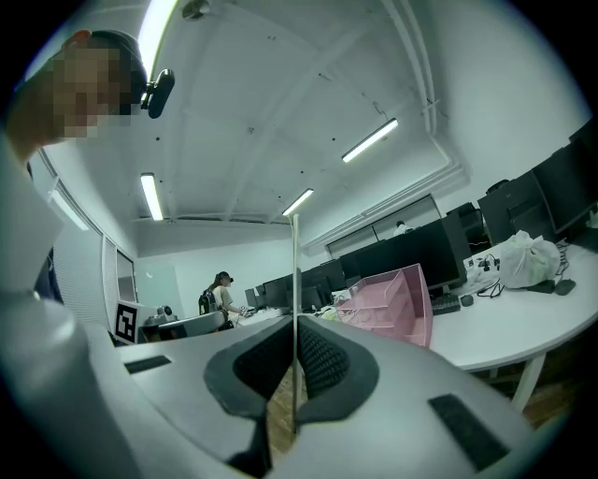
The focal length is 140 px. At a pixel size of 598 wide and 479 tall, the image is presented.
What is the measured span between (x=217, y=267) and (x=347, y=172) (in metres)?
4.20

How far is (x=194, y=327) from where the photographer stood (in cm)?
14.7

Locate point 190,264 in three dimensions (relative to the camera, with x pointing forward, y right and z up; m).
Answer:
(2.796, -2.537, -0.529)

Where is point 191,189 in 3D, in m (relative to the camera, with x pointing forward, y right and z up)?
(2.463, -2.283, 1.105)

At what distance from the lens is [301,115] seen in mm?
1830

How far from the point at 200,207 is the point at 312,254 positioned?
3824 mm

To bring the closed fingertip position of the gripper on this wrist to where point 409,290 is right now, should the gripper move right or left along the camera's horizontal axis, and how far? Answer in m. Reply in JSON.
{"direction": "right", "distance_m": 0.542}

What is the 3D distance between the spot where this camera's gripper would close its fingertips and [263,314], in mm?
2035

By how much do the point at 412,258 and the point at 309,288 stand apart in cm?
103.7

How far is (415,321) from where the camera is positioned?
1.689 ft

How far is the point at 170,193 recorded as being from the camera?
7.068 ft

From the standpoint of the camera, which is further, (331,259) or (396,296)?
(331,259)

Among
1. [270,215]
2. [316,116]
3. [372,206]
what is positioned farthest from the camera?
[270,215]

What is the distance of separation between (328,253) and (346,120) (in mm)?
3764

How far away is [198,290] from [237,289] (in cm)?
92.3

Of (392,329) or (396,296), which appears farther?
(396,296)

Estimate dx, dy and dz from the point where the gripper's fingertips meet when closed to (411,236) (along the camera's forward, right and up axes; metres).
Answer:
(0.500, 0.580, 0.080)

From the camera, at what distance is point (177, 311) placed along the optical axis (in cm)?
220.3

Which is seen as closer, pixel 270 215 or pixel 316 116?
pixel 316 116

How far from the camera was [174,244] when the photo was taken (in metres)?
2.72

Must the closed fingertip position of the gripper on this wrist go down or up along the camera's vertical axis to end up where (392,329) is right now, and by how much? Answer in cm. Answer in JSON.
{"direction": "down", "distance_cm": 24.1}

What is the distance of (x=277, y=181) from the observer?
10.584 feet

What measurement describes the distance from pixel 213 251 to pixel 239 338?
3.83 m

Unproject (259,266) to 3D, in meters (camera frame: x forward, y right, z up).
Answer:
(3.832, -1.109, -0.688)

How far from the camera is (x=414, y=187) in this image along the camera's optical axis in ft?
8.17

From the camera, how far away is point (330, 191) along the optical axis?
4198 mm

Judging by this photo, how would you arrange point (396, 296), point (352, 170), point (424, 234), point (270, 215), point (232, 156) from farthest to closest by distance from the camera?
point (270, 215) > point (352, 170) > point (232, 156) > point (424, 234) > point (396, 296)
